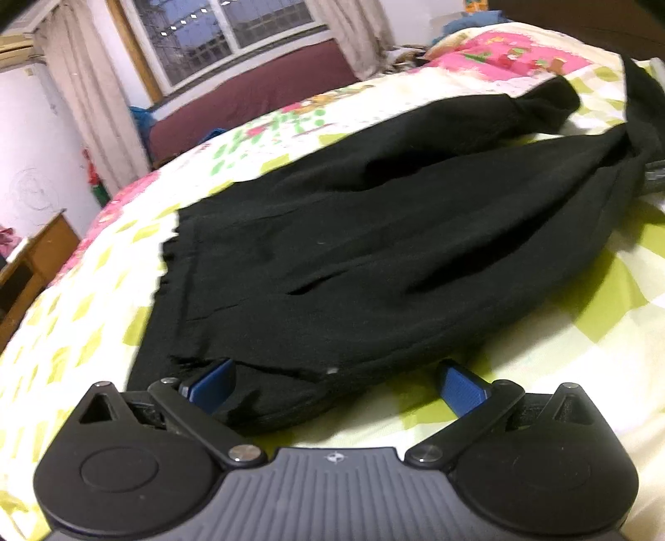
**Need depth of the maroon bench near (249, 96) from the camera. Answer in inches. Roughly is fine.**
It's 69 in away.

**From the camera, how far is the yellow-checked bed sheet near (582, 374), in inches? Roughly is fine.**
4 in or so.

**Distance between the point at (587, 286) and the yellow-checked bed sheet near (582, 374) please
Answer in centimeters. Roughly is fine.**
Best guess: 6 cm.

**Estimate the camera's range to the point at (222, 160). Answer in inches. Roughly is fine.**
Somewhere near 27 in.

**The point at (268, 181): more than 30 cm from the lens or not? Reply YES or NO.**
YES

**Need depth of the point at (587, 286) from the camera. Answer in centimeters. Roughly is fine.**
Depth: 14 cm.

